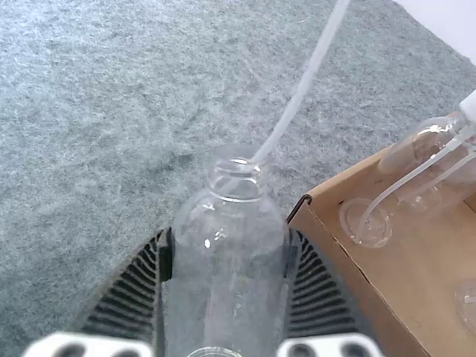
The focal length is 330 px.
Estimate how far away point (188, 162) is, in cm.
27.6
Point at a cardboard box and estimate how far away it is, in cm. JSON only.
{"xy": [404, 282], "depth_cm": 27.1}
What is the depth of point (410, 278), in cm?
27.4
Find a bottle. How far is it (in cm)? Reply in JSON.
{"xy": [230, 232], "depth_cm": 12.4}
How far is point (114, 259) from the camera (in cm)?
22.2
